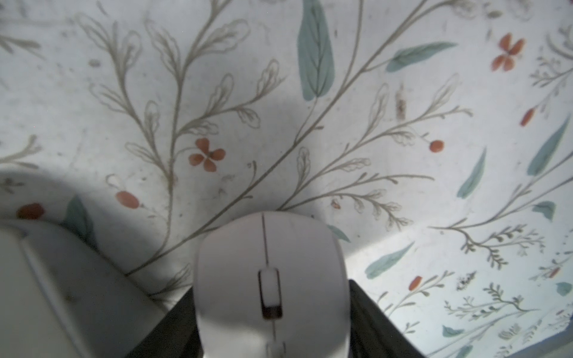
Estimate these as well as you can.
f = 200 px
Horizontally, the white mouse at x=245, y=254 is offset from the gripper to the left.
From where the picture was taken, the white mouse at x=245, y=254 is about 7.4 centimeters away.
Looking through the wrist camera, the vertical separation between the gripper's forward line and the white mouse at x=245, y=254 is 3.1 centimeters up.
